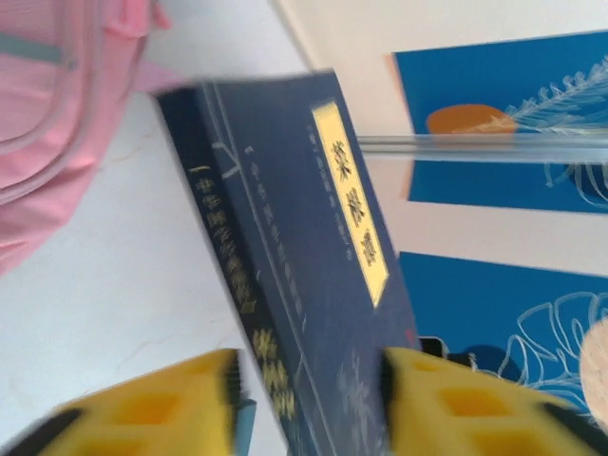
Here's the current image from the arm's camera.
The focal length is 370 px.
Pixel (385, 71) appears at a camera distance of 623 millimetres.
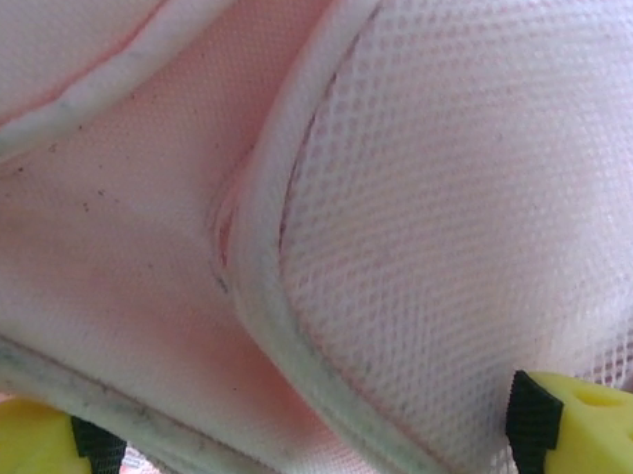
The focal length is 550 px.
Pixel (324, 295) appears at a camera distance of 80 millimetres.
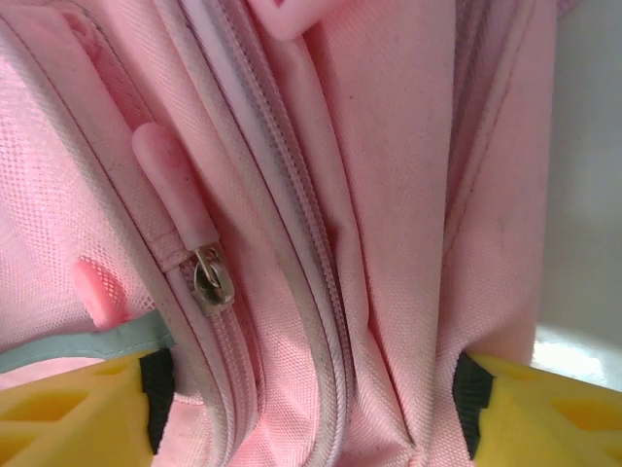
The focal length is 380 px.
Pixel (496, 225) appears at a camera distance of 84 millimetres.
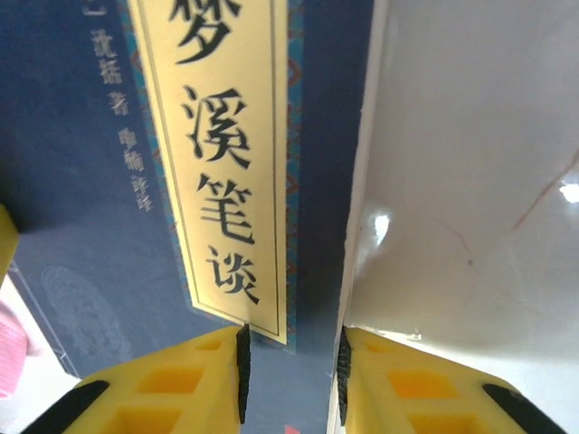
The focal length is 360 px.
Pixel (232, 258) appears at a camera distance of 86 millimetres.
